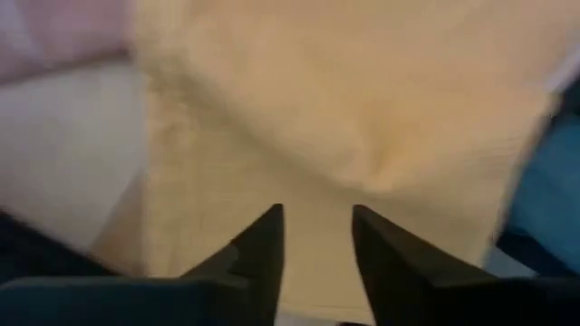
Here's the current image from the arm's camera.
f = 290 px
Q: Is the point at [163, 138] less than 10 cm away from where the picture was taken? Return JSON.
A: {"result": false}
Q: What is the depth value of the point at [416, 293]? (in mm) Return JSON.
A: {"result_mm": 62}
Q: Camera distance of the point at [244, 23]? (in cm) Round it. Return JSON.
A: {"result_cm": 18}
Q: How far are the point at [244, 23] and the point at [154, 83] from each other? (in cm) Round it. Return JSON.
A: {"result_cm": 7}
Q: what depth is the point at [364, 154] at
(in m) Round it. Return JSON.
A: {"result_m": 0.21}
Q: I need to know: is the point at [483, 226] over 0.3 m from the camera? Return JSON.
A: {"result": false}
